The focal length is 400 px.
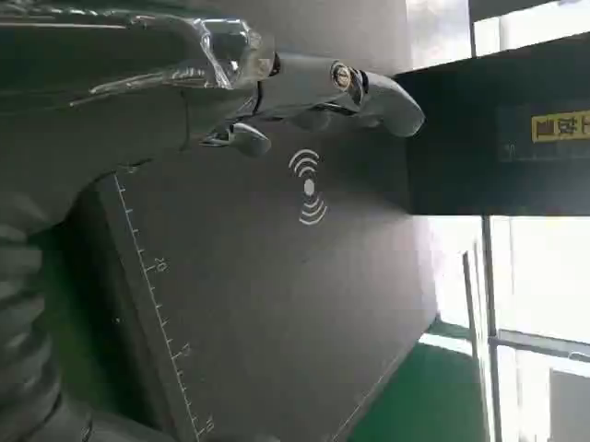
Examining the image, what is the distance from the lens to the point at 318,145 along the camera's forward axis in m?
0.29

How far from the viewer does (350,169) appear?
0.32 metres

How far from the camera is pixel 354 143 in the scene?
32.9 centimetres

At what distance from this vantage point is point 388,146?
1.232 feet

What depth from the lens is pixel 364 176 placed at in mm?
339

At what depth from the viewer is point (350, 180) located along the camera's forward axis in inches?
12.62

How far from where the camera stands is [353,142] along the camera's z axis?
0.33 meters

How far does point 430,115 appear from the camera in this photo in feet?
1.15
